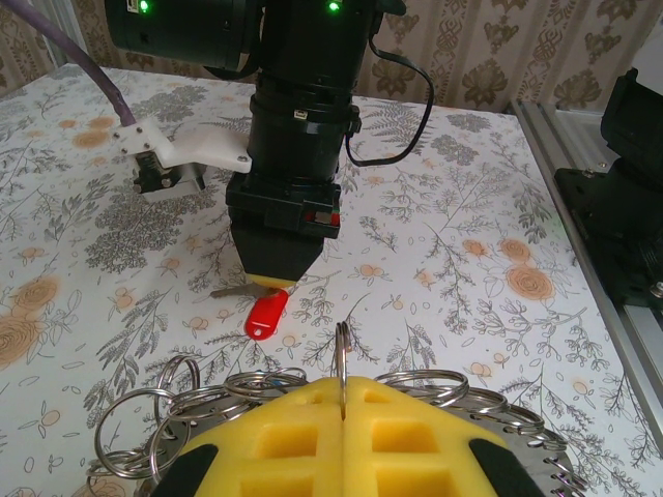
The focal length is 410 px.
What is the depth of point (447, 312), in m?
0.314
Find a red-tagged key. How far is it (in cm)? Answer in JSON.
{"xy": [263, 320], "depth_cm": 29.1}
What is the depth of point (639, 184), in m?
0.345
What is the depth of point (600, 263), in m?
0.358
